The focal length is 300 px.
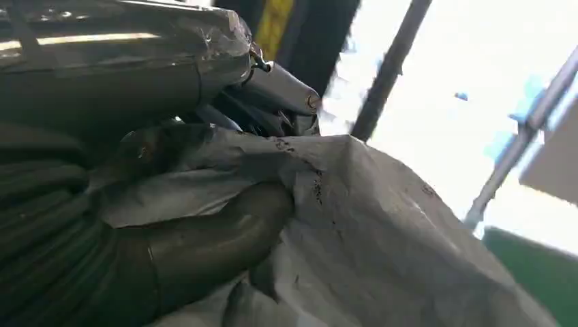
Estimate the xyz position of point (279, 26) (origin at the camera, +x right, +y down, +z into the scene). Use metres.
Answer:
(-0.008, -0.136, 0.289)

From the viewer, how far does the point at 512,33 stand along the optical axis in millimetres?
1791

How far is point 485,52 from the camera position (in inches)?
72.10

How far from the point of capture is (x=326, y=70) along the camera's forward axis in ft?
0.960

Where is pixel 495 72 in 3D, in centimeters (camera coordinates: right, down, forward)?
(131.8, -59.0, 186.5)

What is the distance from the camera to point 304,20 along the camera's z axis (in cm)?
28.4

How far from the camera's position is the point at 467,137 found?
199.8 cm

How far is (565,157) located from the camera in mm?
1775

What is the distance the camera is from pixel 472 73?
1875 millimetres

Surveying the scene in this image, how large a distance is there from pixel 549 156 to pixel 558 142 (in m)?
0.092

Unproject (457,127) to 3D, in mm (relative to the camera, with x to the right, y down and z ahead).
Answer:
(1139, -252, 1983)

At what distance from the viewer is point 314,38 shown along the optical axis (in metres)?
0.287

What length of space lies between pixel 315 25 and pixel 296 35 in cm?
2.0

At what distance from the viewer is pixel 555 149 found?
1774 millimetres

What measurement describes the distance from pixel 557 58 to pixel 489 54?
402 millimetres
